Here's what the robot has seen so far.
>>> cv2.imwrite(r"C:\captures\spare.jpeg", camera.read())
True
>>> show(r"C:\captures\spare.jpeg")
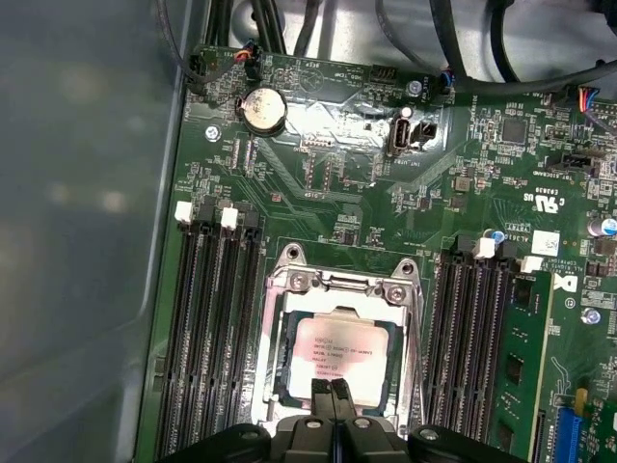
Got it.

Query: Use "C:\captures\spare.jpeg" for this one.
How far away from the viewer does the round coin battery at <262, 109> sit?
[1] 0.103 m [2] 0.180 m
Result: [2]
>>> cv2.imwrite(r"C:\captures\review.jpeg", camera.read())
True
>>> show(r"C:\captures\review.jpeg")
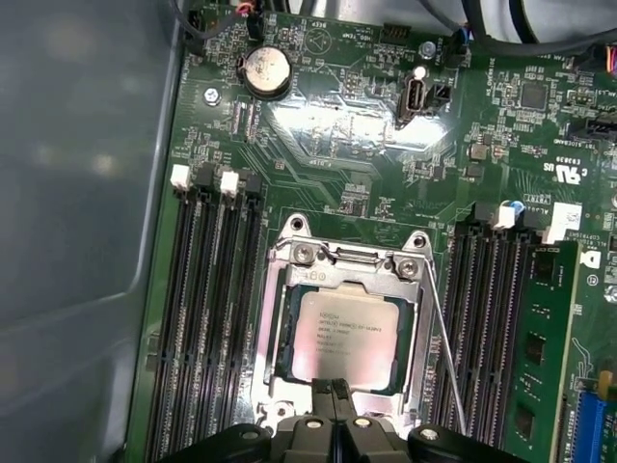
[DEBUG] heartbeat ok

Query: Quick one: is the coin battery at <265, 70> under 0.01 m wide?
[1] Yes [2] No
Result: [2]
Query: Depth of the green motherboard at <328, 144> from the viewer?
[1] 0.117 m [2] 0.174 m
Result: [2]
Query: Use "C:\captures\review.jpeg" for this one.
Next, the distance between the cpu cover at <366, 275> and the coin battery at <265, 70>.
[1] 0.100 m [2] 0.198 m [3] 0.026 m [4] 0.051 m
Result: [1]
